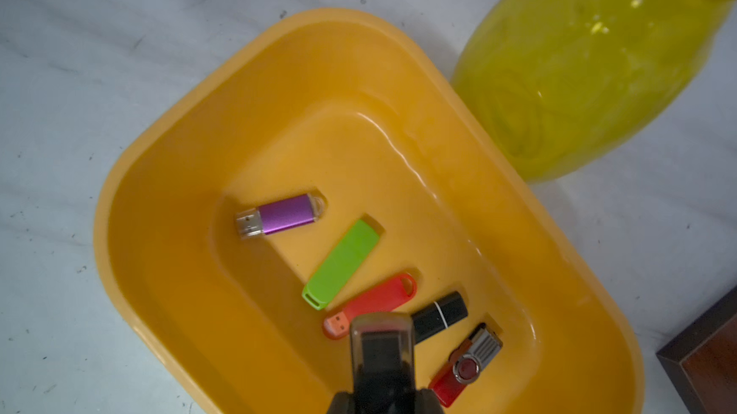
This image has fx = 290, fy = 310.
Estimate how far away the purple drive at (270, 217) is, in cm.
17.5
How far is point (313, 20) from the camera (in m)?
0.12
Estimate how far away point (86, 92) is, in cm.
17.5
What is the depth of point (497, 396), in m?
0.20
